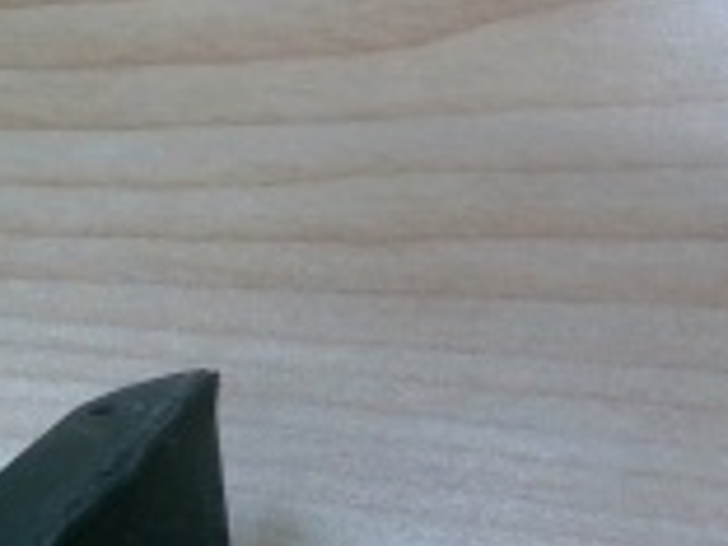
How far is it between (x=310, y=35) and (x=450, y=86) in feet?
0.071

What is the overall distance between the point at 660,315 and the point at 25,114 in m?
0.086

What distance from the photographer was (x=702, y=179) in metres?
0.121

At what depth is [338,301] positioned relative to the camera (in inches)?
4.73

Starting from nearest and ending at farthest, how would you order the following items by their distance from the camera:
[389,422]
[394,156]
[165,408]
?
[165,408] → [389,422] → [394,156]

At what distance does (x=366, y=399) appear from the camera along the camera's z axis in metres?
0.112

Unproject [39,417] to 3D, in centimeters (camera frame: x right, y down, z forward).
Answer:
(-3.5, 1.6, 11.8)

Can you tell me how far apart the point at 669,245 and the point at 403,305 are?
1.27 inches

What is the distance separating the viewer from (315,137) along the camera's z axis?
5.29 inches

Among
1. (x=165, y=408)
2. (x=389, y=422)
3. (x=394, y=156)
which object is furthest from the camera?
(x=394, y=156)

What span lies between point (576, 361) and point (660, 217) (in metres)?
0.022

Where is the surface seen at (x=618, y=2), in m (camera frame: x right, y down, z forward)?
(0.035, -0.037, 0.140)

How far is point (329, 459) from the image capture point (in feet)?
0.357

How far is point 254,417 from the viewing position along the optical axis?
11.3 centimetres

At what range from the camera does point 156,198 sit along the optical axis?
0.133m

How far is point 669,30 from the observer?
0.136 meters

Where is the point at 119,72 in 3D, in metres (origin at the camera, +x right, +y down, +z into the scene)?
(-0.031, -0.026, 0.146)

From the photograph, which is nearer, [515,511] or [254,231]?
[515,511]

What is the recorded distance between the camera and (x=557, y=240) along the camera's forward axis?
120 millimetres

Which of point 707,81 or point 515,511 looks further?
point 707,81

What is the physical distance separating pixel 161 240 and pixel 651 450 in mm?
64
